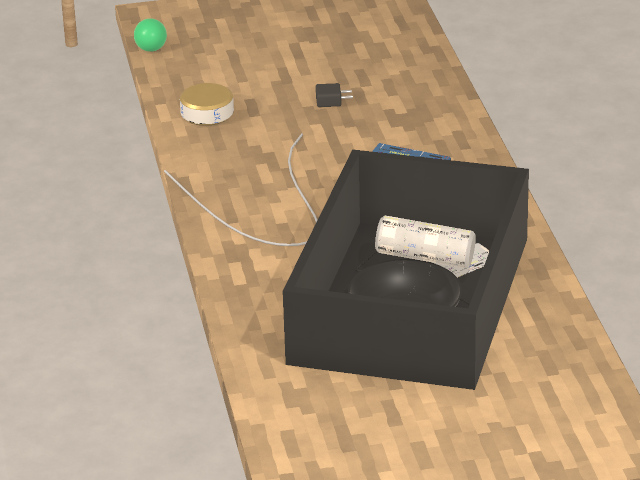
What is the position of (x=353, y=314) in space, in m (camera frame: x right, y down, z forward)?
(0.044, 0.098, 3.094)

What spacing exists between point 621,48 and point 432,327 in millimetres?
2268

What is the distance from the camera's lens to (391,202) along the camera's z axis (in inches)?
134.96

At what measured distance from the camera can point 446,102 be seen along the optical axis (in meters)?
3.769

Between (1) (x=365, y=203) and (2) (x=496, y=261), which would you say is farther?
(1) (x=365, y=203)

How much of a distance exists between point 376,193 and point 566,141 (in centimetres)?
151.4

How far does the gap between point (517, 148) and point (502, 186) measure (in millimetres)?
1499

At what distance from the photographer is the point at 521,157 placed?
4.821 meters

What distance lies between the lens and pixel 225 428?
406.7cm

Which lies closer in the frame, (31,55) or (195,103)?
(195,103)

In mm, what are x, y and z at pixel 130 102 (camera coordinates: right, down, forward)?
(-408, -296, 5061)

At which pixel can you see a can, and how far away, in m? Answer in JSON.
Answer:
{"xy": [425, 241], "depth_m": 3.262}

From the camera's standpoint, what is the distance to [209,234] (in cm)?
345.1

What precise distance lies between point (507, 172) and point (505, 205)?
0.056 metres

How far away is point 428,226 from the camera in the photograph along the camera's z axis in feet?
10.739

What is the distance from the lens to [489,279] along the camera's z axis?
10.235 ft

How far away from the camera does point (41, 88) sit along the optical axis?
512.4cm

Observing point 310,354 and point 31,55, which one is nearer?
point 310,354
